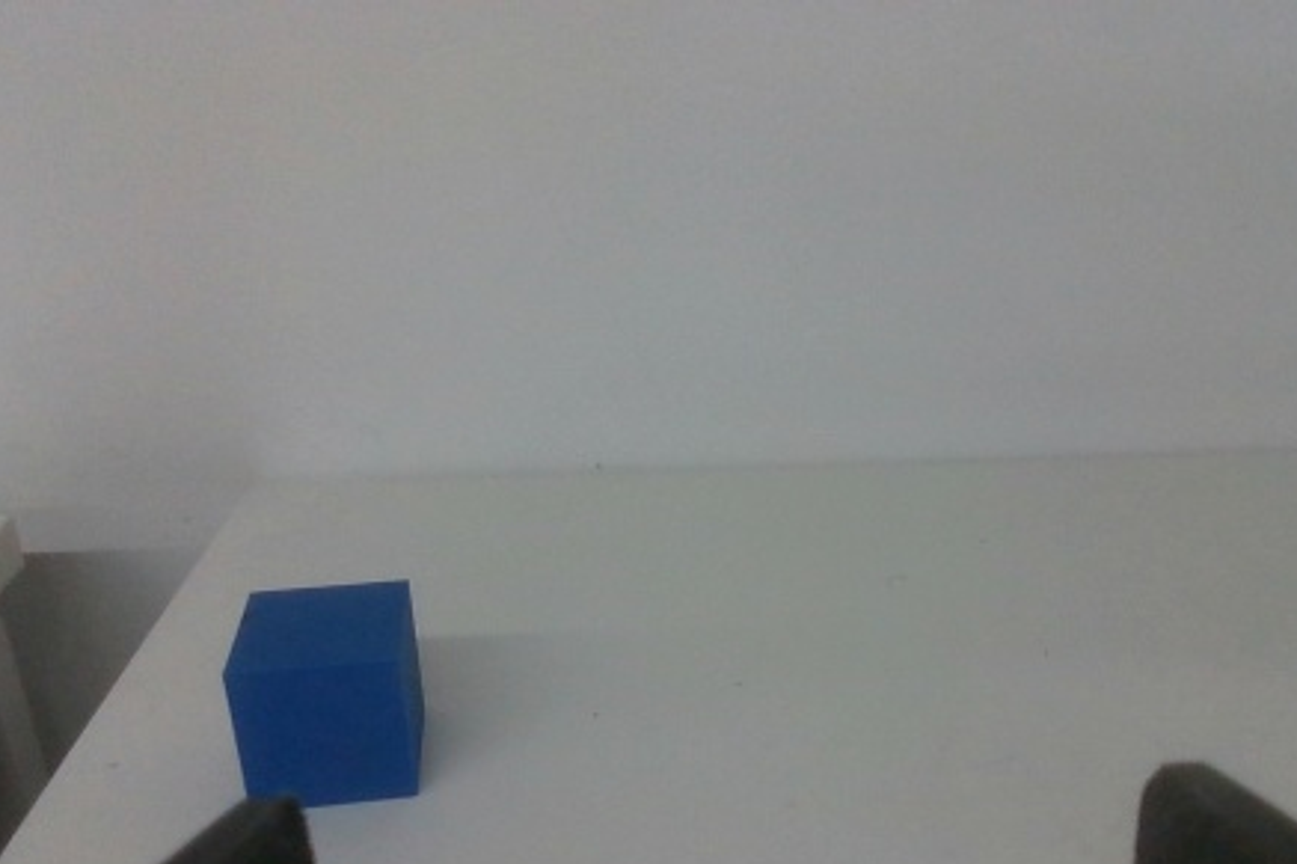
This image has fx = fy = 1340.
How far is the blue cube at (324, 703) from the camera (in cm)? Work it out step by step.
Real size: about 6.8 cm
Endpoints: (315, 590), (333, 803)
Size in the image = sqrt((333 - 315)^2 + (803 - 590)^2) = 214 px
Depth = focal length * real size / size in the image = 1340 * 6.8 / 214 = 42.6 cm
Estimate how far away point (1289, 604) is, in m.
0.516
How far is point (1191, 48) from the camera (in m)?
0.571
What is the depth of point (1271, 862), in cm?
9.5
